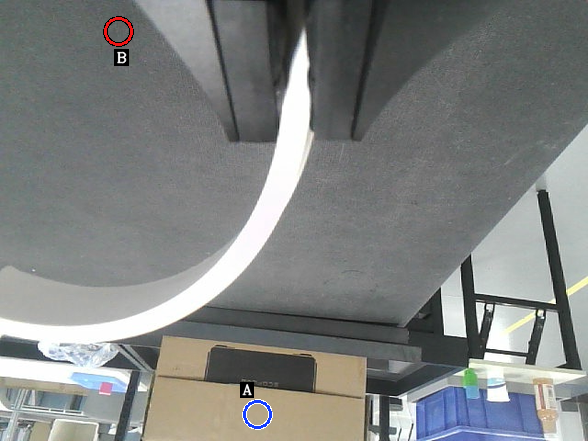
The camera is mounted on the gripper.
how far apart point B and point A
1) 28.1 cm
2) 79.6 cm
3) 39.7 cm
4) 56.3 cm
2
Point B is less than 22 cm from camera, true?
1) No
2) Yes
1
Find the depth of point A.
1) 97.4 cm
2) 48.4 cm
1
